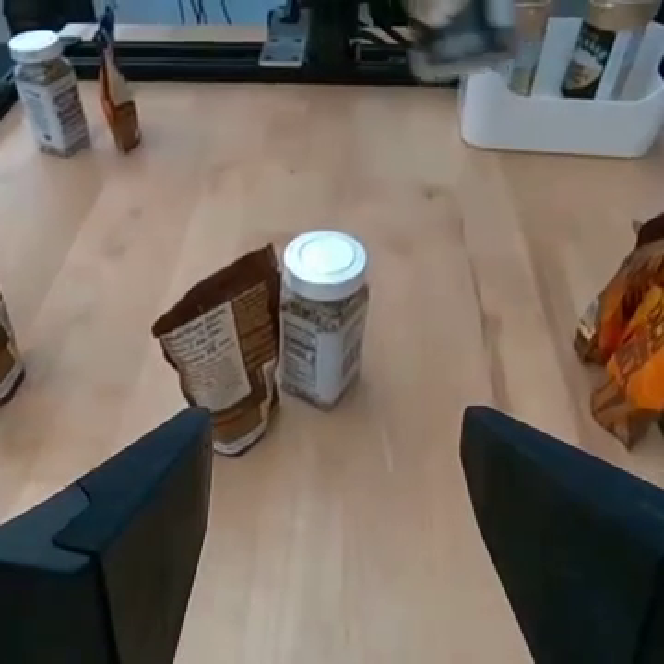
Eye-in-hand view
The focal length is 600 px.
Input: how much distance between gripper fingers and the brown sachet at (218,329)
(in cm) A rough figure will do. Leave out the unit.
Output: 20
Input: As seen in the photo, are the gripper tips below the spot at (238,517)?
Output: nope
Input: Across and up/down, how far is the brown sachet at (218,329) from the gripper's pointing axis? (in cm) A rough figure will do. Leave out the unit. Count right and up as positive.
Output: [-4, -4]
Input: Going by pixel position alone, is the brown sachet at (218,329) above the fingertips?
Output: yep
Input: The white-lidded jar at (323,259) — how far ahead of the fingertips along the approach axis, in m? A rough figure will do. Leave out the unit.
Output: 0.22
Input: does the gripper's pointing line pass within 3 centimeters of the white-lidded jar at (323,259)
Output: yep
